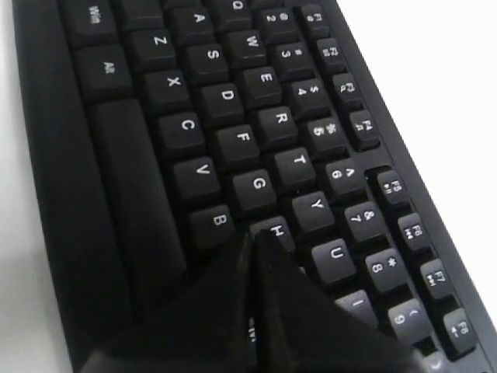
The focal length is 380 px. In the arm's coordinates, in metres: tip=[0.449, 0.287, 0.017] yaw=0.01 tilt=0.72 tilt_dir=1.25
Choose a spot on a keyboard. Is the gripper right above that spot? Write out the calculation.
Keyboard: at (190, 123)
Where the gripper would land: (245, 279)
Error right in the image ~ -0.021 m
Error up in the image ~ 0.055 m
Image right, in the arm's axes = (cos(yaw), sin(yaw)) = (cos(0.01), sin(0.01)) = (1.000, 0.010)
Image up, in the arm's axes = (-sin(yaw), cos(yaw)) = (-0.010, 1.000)
Move = error right * image right + error up * image up = -0.021 * (1.000, 0.010) + 0.055 * (-0.010, 1.000) = (-0.022, 0.055) m
New position = tip + move = (0.449, 0.287) + (-0.022, 0.055) = (0.427, 0.342) m
Length of the move = sqrt((-0.022)**2 + 0.055**2) = 0.059 m
Lined up (within 0.02 m)? 0.059 >= 0.02, so no
